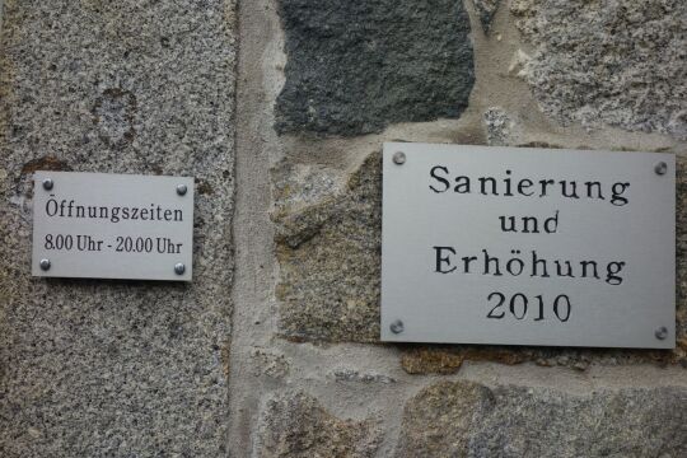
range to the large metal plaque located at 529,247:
1.448 m
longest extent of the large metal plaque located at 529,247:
0.300 m
